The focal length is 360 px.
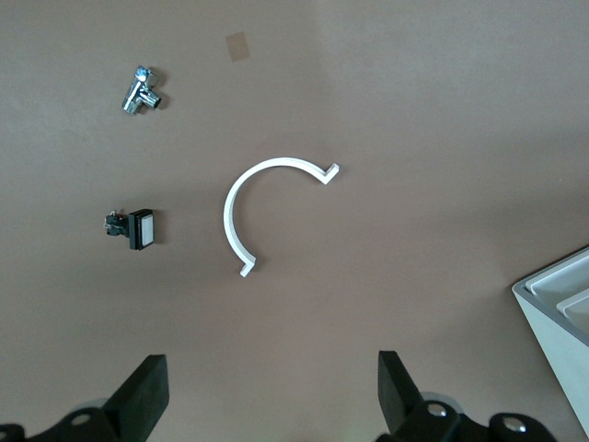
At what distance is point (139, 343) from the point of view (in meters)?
0.549

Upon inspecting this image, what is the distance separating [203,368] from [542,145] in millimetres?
582

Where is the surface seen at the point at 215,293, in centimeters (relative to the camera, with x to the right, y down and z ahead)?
(-12.0, 10.0, 52.4)

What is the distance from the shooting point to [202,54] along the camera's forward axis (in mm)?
433

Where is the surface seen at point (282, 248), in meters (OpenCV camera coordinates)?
(-0.021, 0.032, 0.504)

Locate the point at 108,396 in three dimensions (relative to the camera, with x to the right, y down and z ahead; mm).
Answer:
(-309, 279, 577)

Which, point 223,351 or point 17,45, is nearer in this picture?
point 17,45

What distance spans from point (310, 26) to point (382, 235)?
282 millimetres

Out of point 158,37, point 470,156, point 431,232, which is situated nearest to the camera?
point 158,37

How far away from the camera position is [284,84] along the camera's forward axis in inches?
17.41

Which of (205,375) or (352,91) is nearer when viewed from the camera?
(352,91)

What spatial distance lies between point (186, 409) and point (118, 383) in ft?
0.384

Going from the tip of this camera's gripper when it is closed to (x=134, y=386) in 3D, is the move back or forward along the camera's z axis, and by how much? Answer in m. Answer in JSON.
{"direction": "back", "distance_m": 0.042}

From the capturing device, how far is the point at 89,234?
500mm

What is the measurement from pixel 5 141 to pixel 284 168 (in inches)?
14.52

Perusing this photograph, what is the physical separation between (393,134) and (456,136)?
0.083 meters

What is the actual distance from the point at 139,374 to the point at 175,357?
0.471 m

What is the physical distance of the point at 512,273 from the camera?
1.682ft

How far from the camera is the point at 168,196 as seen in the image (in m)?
0.484

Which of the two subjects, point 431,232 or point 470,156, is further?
point 431,232

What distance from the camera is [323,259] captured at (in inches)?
19.99

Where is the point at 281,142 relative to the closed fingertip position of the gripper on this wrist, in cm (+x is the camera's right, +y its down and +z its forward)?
(-1.1, -16.9, 29.8)

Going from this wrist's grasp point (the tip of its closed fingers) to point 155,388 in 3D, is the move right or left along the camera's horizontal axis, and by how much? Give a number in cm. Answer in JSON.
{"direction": "left", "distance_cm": 4.4}

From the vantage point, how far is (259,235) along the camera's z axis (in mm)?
498

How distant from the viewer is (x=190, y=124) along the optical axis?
0.457m

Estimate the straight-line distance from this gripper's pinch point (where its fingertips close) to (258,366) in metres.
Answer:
0.429

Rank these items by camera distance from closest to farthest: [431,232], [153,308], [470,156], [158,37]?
[158,37]
[470,156]
[431,232]
[153,308]
